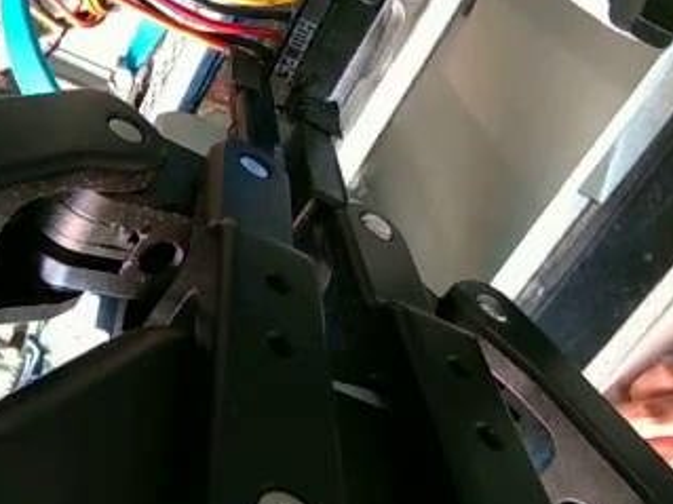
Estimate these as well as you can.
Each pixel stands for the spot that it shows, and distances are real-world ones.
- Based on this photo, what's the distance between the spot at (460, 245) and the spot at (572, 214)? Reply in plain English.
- Roughly 6.8 cm.
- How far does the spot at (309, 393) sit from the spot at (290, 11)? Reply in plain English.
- approx 10.0 cm
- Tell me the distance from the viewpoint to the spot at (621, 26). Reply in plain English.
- 16.1 cm from the camera.
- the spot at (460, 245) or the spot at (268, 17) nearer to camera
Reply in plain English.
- The spot at (268, 17) sits closer.
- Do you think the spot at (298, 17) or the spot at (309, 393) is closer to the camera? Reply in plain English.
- That's the spot at (309, 393).
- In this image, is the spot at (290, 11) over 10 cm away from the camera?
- Yes
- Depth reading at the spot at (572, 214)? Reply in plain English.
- I'd say 17.6 cm.
